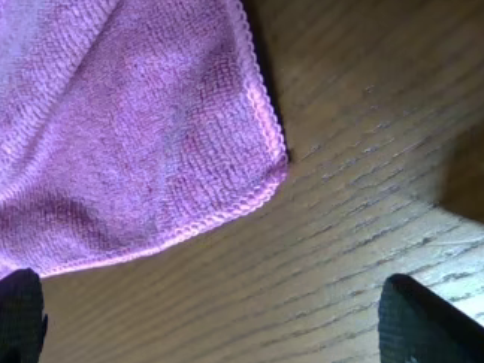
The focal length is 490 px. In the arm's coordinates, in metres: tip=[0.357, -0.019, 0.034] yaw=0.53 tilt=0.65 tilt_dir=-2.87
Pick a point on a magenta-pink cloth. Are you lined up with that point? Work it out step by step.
Magenta-pink cloth: at (35, 5)
Going straight down, the gripper lands at: (310, 224)
Error right in the image ≈ -0.089 m
Error up in the image ≈ 0.057 m
Image right, in the arm's axes = (cos(yaw), sin(yaw)) = (cos(0.53), sin(0.53)) = (0.863, 0.506)
Image up, in the arm's axes = (-sin(yaw), cos(yaw)) = (-0.506, 0.863)
Move = error right × image right + error up × image up = -0.089 × (0.863, 0.506) + 0.057 × (-0.506, 0.863) = (-0.106, 0.004) m
New position = tip + move = (0.357, -0.019) + (-0.106, 0.004) = (0.251, -0.015) m
Distance to move = √((-0.106)² + 0.004²) = 0.106 m
Lined up (within 0.02 m)? 0.106 ≥ 0.02, so no
